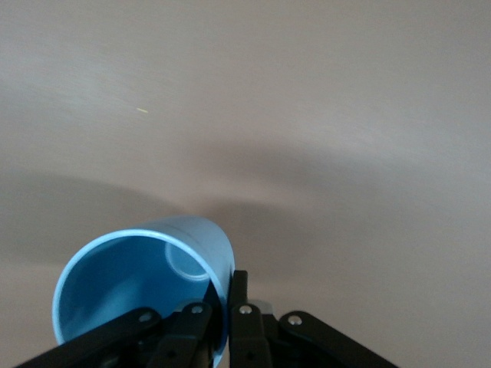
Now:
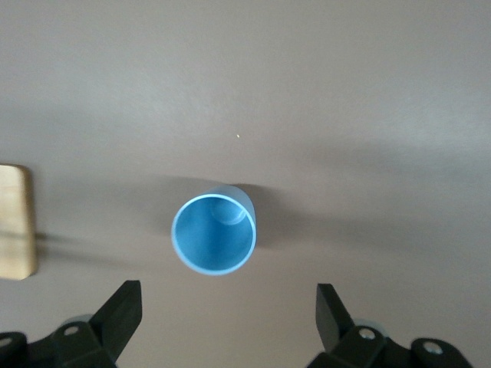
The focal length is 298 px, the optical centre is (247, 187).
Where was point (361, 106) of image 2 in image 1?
[315, 88]
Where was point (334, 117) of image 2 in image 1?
[281, 100]
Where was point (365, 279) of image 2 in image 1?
[308, 310]
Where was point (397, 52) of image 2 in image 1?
[360, 23]
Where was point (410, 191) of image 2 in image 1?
[365, 201]
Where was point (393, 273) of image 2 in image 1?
[340, 301]
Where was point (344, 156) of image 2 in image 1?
[291, 153]
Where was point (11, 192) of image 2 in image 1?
out of view
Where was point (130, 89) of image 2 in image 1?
out of view
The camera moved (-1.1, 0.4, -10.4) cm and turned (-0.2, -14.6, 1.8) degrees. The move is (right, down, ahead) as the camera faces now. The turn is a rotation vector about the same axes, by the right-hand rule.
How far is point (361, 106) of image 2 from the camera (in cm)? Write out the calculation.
In image 1: (315, 88)
Lens distortion: small
With the camera's turn undone = (315, 88) rotated by (0.2, 14.6, -1.8) degrees = (398, 74)
Shift in x = 398 - 361 = 37 px
Pixels from centre = 398 - 247 = 151 px
Depth = (focal length * move right - pixels from centre * move ahead) / shift = (298 * (-1.1) - 151 * (-10.4)) / 37 = (-327.8 - (-1570.4)) / 37 = 1242.6 / 37 = 33.6 cm
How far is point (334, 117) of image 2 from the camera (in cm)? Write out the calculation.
In image 1: (281, 100)
Lens distortion: small
With the camera's turn undone = (281, 100) rotated by (0.2, 14.6, -1.8) degrees = (359, 91)
Shift in y = 91 - 117 = -26 px
Pixels from centre = 91 - 187 = -96 px
Depth = (focal length * move down - pixels from centre * move ahead) / shift = (298 * 0.4 - (-96) * (-10.4)) / (-26) = (119.2 - 998.4) / (-26) = -879.2 / (-26) = 33.8 cm
